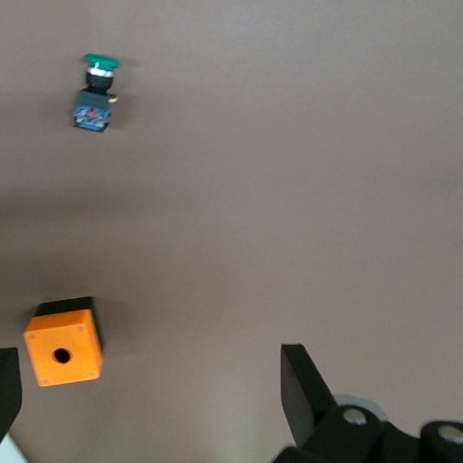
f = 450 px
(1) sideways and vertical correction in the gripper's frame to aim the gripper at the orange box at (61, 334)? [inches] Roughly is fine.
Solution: left: 5 / down: 6
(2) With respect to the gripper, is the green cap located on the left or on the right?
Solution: left
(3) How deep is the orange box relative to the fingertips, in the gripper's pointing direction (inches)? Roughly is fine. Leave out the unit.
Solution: 13
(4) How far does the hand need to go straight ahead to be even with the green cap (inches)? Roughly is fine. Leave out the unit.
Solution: 13
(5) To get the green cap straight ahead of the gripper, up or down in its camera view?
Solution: up
